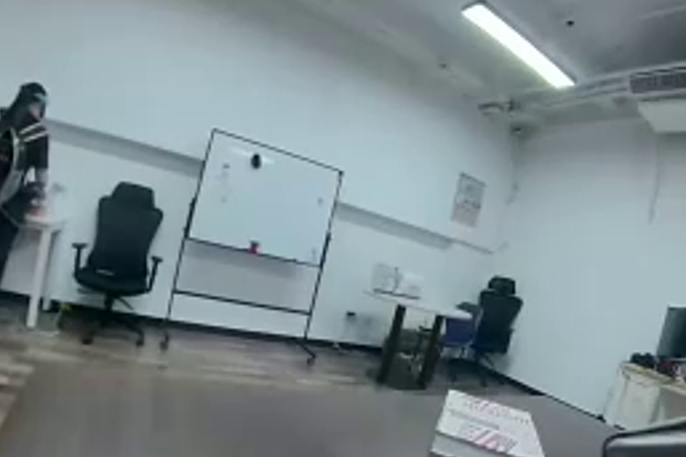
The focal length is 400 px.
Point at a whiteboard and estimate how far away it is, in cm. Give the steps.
Position in the image: (265, 199)
Endpoints: (202, 184), (331, 218)
Size in the image = √((331 − 202)² + (218 − 184)²) = 133 px
Actual size ≈ 114.1 cm
Depth = focal length × actual size ÷ size in the image = 400 × 114.1 ÷ 133 = 343.2 cm
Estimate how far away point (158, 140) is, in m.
2.960
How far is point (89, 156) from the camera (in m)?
2.782
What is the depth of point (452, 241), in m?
4.503
